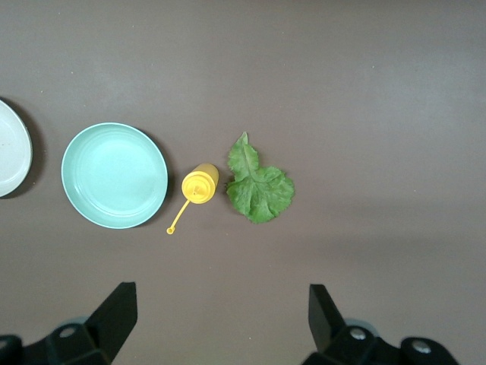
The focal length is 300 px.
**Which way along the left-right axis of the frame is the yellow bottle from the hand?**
left

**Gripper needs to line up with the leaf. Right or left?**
right

